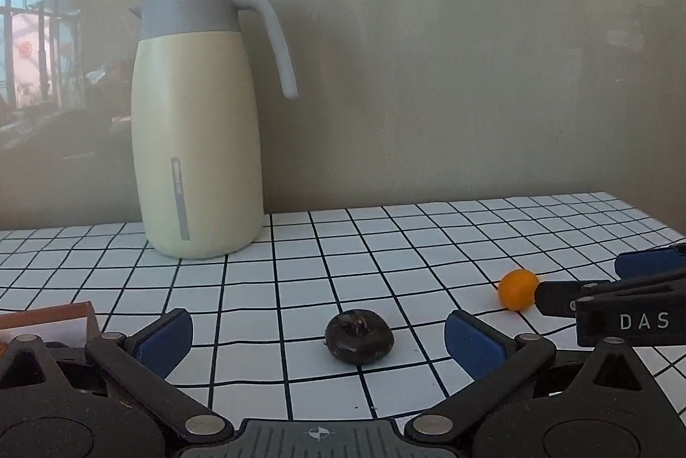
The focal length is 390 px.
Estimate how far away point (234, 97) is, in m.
0.34
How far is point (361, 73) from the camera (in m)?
0.46
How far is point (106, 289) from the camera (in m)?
0.31
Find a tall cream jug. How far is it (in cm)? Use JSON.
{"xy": [200, 119], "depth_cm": 32.4}
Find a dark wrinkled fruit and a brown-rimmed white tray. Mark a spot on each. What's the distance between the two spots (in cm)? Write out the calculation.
Dark wrinkled fruit: at (359, 338), depth ~ 23.3 cm
Brown-rimmed white tray: at (10, 321), depth ~ 19.4 cm
Difference across the image ~ 23.4 cm
Depth difference = 23.3 - 19.4 = 3.9 cm
Straight-line distance = sqrt(difference across the image**2 + depth difference**2) = sqrt(23.4**2 + 3.9**2) = 23.7 cm
